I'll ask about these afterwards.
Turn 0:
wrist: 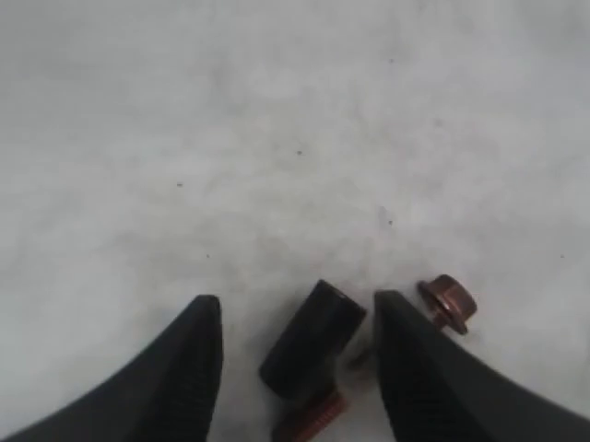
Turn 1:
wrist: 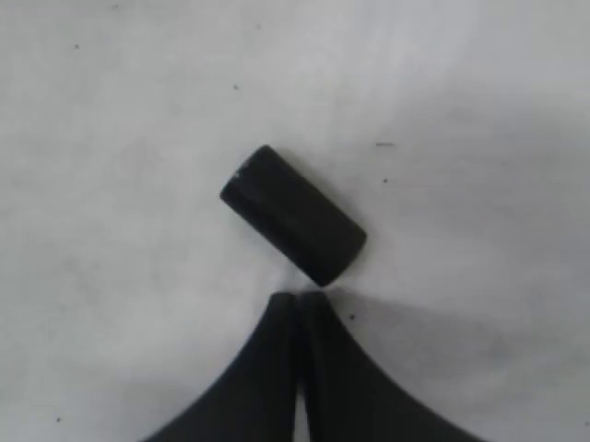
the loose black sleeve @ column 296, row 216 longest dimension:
3.6 cm
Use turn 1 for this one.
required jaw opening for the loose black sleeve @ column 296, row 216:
1.8 cm
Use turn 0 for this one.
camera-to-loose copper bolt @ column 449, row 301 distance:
14.0 cm
